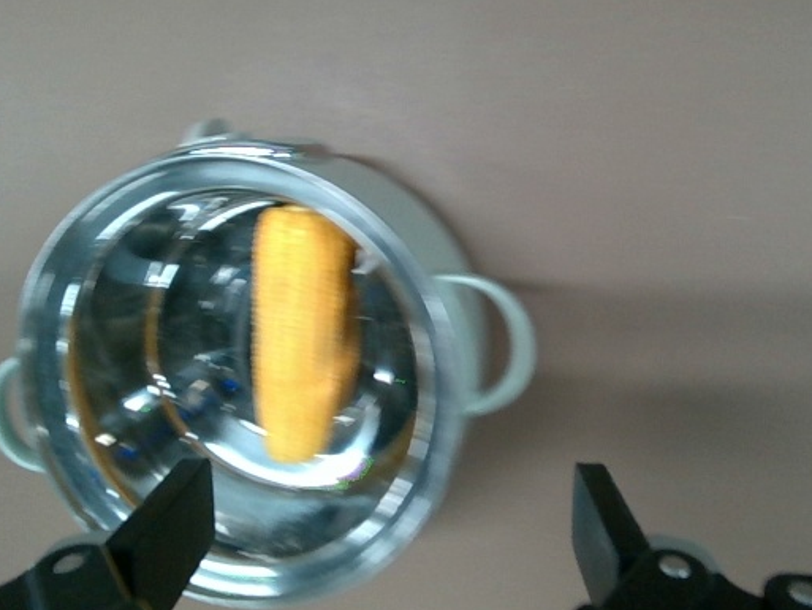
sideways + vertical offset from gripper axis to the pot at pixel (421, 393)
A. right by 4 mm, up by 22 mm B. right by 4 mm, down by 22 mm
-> B.
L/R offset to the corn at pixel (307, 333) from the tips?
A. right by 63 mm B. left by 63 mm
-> B.
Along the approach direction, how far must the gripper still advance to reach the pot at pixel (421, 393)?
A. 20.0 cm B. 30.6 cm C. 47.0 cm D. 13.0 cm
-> D.
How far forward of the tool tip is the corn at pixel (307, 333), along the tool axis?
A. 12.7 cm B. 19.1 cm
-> B.
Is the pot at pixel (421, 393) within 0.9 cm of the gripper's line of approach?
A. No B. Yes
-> A.
